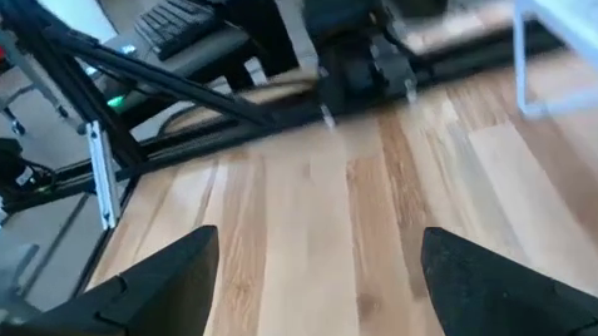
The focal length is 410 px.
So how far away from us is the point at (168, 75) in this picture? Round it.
around 52 cm
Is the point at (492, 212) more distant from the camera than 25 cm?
yep
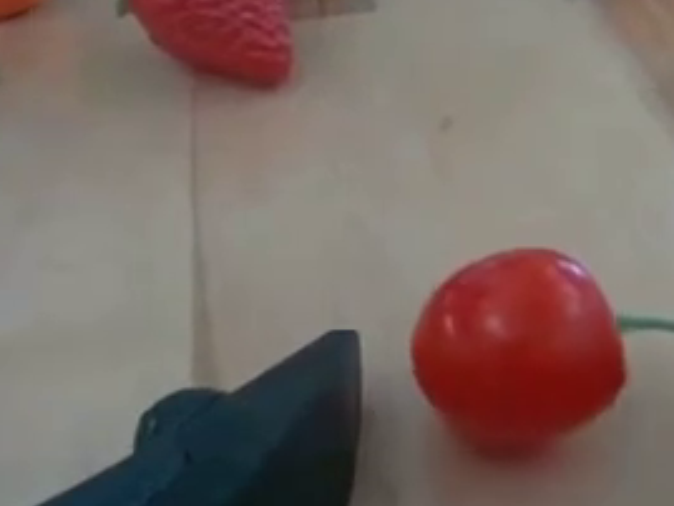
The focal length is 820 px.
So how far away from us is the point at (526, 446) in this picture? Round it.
around 10 cm
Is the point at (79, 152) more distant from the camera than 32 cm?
nope
